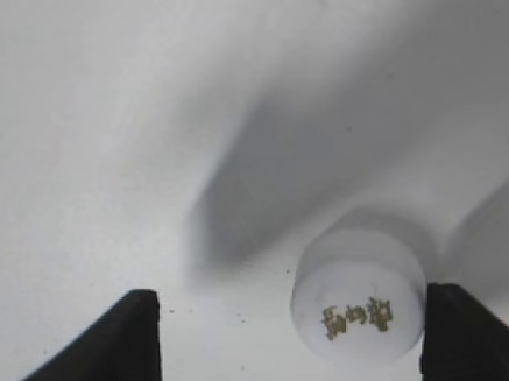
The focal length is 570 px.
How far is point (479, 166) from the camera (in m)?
0.10
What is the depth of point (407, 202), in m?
0.11
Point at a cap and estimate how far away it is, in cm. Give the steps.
Position in the image: (360, 301)
Opposite edges: (355, 363), (362, 227)
Size in pixels = sqrt((362 - 355)**2 + (363 - 227)**2) = 136 px
Actual size ~ 2.6 cm
Depth = focal length * actual size / size in pixels = 570 * 2.6 / 136 = 10.9 cm
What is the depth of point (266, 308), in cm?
12.1
